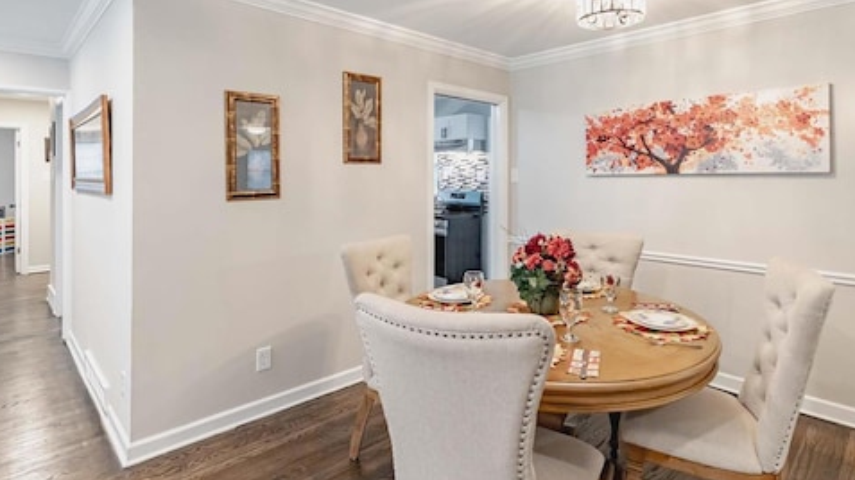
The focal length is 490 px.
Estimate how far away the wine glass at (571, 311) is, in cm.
210.9
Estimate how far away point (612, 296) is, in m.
2.336
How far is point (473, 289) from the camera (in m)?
2.377
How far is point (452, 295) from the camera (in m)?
2.338
